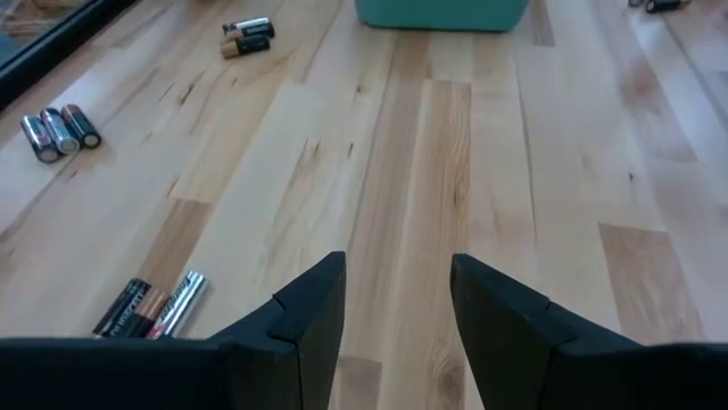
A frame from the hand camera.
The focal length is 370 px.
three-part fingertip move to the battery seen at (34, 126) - left: 27.2 centimetres, up: 1.8 centimetres and forward: 19.3 centimetres
